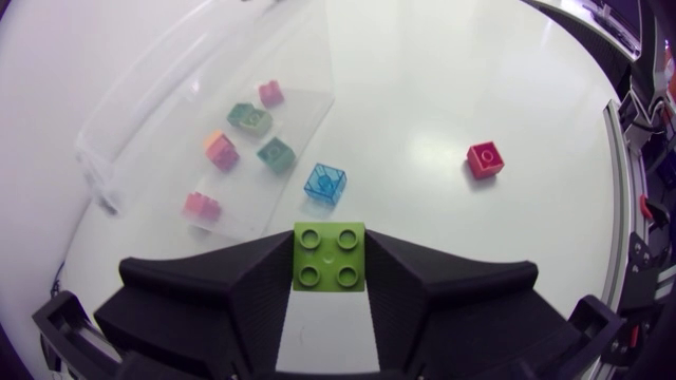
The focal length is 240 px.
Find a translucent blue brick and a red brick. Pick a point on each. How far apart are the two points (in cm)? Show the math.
Translucent blue brick: at (324, 182), depth ≈ 24.0 cm
Red brick: at (485, 159), depth ≈ 21.2 cm
Difference in the image plane ≈ 16.9 cm
Depth difference = 24.0 - 21.2 = 2.8 cm
Total distance = sqrt(difference in the image plane^2 + depth difference^2) = sqrt(16.9^2 + 2.8^2) = 17.1 cm
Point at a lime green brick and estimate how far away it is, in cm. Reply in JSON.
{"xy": [330, 254], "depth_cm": 9.9}
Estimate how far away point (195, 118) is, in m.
0.122
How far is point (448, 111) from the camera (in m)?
0.276
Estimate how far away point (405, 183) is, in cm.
24.1
